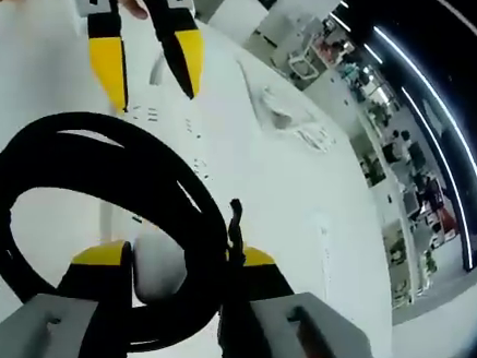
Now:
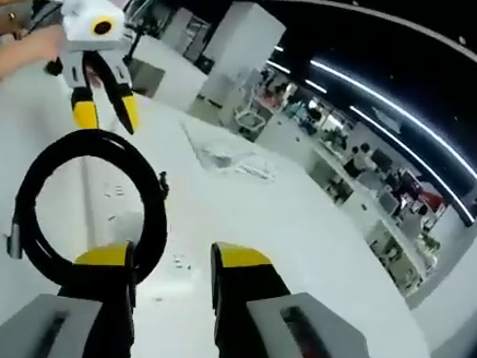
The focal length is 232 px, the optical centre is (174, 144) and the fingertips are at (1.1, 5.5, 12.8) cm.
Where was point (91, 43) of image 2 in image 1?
out of view
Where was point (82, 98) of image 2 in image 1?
[103, 32]
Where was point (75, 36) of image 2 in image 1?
out of view
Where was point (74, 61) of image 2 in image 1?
out of view
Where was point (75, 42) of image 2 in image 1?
out of view
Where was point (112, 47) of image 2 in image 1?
out of view
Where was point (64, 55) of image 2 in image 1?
out of view
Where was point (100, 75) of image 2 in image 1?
out of view
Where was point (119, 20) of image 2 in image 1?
out of view
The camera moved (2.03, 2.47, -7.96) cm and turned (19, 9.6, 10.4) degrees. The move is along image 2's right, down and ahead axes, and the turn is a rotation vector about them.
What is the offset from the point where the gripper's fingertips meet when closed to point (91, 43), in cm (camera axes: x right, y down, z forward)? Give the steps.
Match in image 1: out of view, so can't triangulate
Estimated depth ≈ 26.2 cm
Right of the camera ≈ -10.7 cm
Down from the camera ≈ -13.0 cm
Offset = (right, down, depth) − fingertips = (-10.7, -13.0, 26.2) − (1.1, 5.5, 12.8) = (-11.8, -18.5, 13.4) cm
If I closed now, would that point be between the fingertips? no
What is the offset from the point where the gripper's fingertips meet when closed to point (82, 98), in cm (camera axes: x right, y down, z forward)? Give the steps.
Match in image 1: (103, 32)
Lens distortion: too large to triangulate
Estimated depth ≈ 25.2 cm
Right of the camera ≈ -10.8 cm
Down from the camera ≈ -5.4 cm
Offset = (right, down, depth) − fingertips = (-10.8, -5.4, 25.2) − (1.1, 5.5, 12.8) = (-11.9, -10.9, 12.4) cm
If I closed now, would that point be between the fingertips? no
